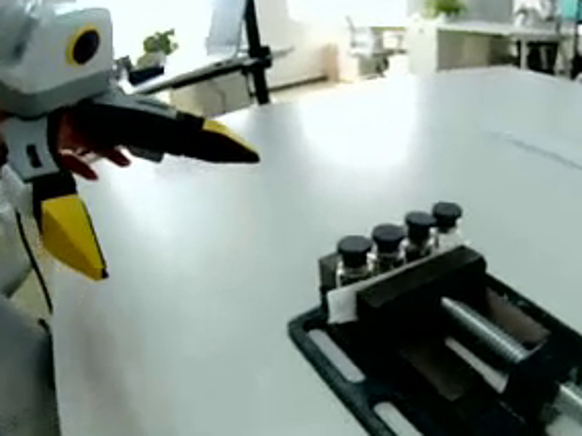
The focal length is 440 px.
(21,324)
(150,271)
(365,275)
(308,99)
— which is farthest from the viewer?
(308,99)

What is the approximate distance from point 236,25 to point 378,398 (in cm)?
87.3

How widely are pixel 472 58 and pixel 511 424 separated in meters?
4.631

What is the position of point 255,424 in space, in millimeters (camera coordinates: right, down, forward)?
(-22, 107, 210)

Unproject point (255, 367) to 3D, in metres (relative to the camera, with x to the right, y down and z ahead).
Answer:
(-0.023, 0.088, 0.247)

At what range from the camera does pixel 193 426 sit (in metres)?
0.214

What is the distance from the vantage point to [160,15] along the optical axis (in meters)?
3.955

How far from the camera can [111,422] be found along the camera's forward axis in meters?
0.224

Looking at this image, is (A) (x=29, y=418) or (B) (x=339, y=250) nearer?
(B) (x=339, y=250)

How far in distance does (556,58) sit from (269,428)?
4.561 m

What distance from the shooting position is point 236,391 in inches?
9.16

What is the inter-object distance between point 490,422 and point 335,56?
534.4 cm

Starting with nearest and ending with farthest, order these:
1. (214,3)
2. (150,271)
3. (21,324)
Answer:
(21,324)
(150,271)
(214,3)

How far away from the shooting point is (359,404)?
0.668 feet

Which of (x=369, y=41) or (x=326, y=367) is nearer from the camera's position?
(x=326, y=367)

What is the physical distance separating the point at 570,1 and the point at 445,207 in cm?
441.6

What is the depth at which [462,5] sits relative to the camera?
4.339 meters

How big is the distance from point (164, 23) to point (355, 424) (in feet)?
14.929

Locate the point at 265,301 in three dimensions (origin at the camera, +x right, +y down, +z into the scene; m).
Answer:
(-0.019, 0.059, 0.303)

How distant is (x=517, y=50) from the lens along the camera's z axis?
3760 mm

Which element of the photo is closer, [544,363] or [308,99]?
[544,363]

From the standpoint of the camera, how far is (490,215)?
36.5 centimetres

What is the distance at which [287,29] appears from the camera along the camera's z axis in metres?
4.755
